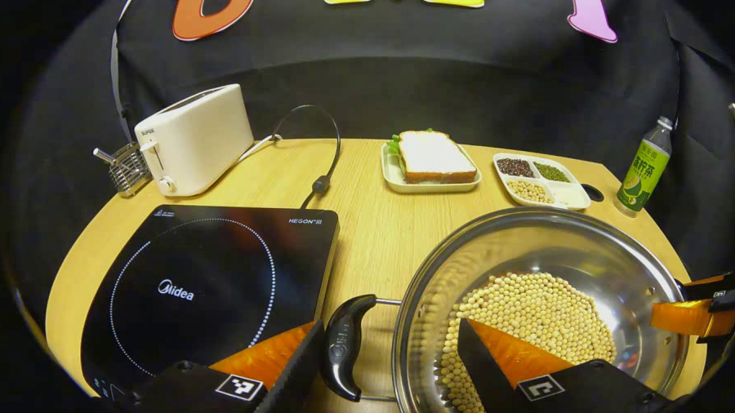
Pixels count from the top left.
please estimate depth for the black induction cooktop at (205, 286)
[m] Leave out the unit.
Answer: 0.18
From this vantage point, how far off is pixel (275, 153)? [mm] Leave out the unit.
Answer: 478
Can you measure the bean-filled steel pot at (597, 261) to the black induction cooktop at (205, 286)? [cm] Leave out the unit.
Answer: 36
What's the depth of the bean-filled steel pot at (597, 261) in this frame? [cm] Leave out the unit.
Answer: 18
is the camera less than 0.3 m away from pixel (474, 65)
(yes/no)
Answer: no
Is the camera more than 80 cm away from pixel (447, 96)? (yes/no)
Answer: no
